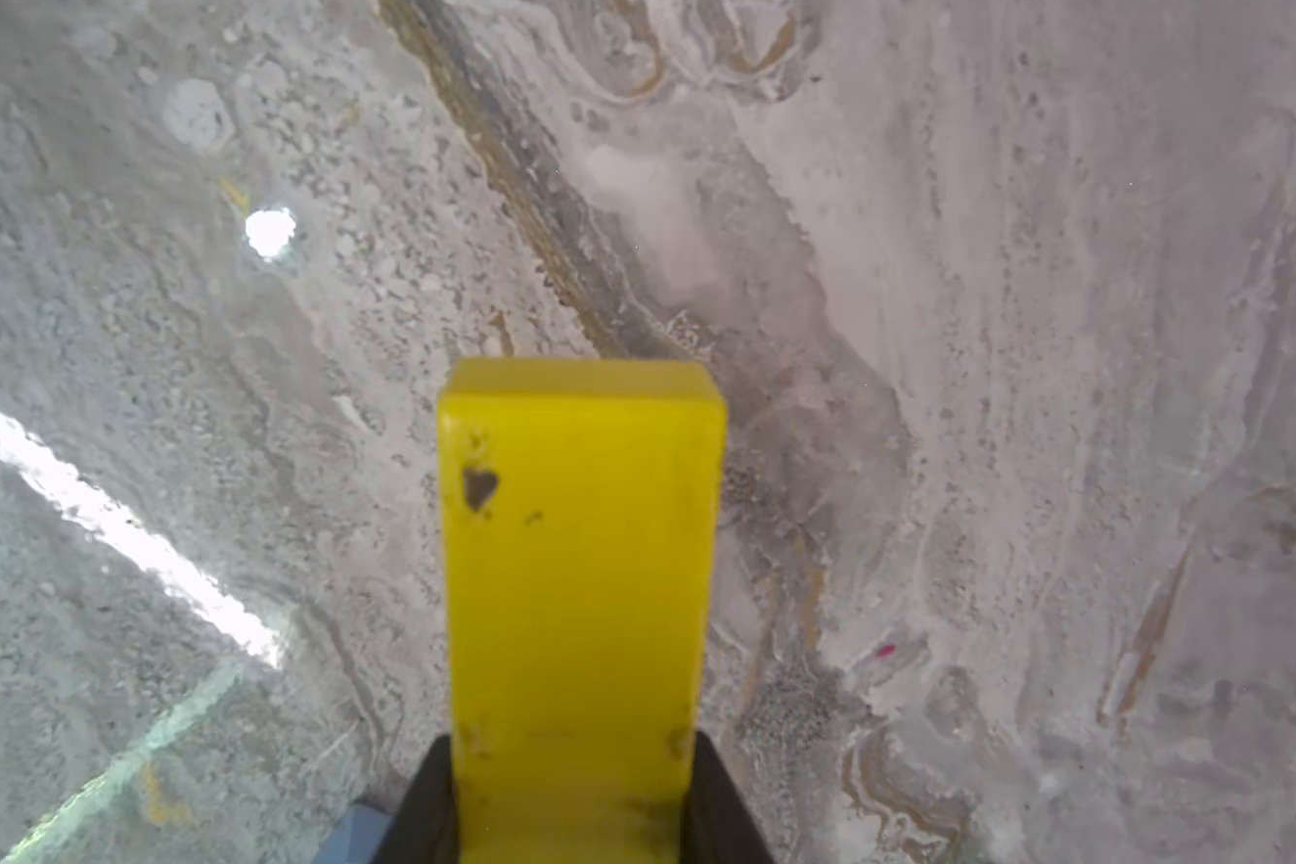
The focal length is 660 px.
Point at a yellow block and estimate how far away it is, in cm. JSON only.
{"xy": [577, 448], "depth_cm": 6.5}
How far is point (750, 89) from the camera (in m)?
0.127
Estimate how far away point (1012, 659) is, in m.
0.178
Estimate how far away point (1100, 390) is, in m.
0.162
